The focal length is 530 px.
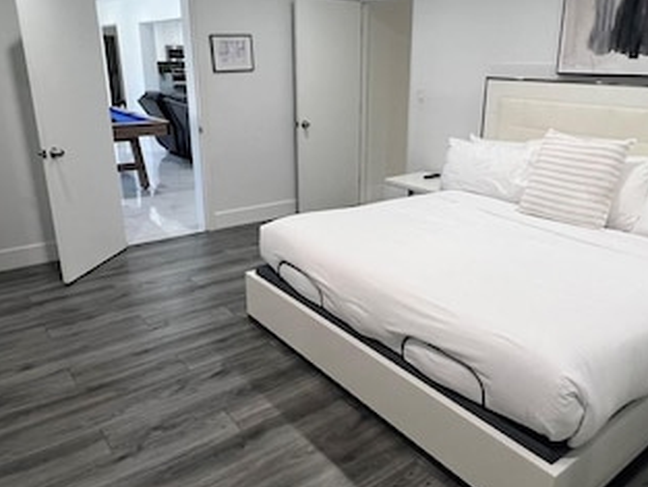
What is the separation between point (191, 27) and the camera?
426cm

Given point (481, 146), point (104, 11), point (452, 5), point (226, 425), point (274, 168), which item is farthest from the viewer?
point (104, 11)

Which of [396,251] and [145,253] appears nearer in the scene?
[396,251]

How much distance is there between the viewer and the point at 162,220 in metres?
5.11

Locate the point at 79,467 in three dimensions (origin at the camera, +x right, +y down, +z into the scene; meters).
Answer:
(-0.89, 0.83, 2.07)

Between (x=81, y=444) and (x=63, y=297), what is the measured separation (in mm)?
1564

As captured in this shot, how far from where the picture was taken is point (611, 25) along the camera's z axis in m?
3.03

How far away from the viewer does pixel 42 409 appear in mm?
2412

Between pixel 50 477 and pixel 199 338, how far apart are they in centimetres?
104

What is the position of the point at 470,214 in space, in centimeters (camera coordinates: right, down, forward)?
(84, -17, 292)

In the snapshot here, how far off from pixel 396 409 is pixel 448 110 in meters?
2.95

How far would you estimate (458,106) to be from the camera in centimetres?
421

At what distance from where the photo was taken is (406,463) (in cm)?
201

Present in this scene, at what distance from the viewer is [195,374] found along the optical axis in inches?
104

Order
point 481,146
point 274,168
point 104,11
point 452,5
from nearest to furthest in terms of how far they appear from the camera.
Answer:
point 481,146 < point 452,5 < point 274,168 < point 104,11

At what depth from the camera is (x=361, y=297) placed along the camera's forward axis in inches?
84.6

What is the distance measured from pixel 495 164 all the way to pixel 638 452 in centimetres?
187

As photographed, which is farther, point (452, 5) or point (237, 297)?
point (452, 5)

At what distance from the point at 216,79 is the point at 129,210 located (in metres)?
1.77

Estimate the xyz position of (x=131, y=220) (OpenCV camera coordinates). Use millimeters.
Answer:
(-1782, -224, 5145)

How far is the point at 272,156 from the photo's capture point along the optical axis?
5043mm

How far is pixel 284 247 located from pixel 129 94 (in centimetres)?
876

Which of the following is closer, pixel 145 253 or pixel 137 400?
pixel 137 400
